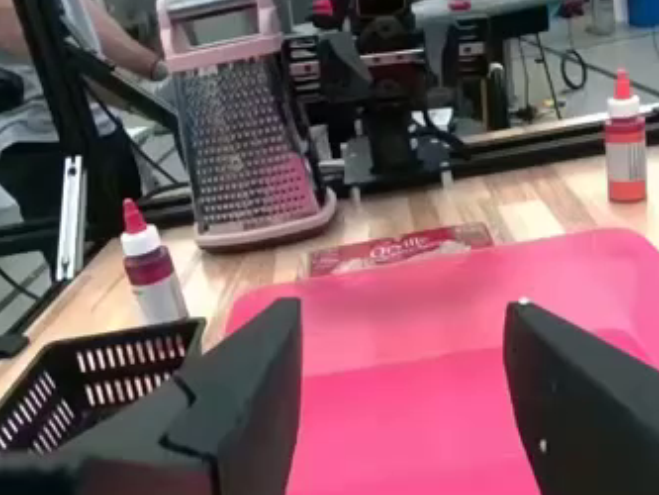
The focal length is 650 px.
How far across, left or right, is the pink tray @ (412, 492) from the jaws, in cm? right 2.2
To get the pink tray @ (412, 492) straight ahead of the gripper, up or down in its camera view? down
